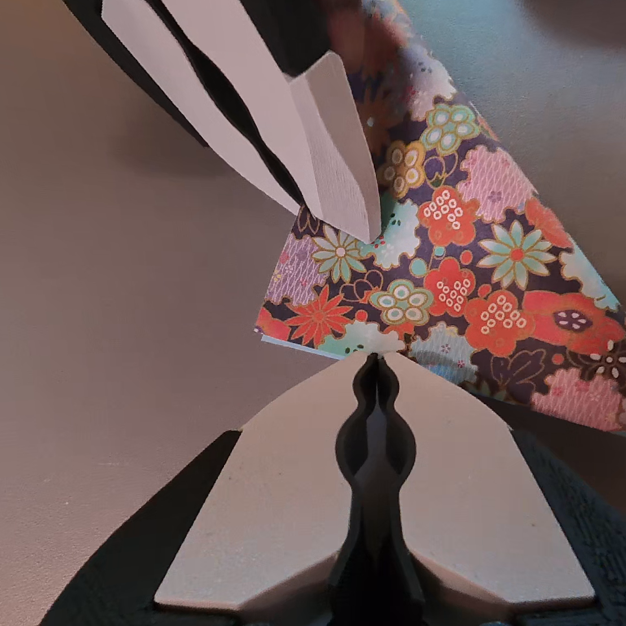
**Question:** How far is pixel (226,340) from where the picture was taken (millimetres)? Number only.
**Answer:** 157

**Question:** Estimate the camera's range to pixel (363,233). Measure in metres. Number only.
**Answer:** 0.148

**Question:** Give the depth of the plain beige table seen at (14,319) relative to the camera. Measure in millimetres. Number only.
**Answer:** 170

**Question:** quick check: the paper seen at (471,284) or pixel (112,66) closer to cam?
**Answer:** paper seen at (471,284)

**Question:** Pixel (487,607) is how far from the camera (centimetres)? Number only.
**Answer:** 5.4

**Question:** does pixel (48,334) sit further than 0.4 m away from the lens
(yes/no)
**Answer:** No

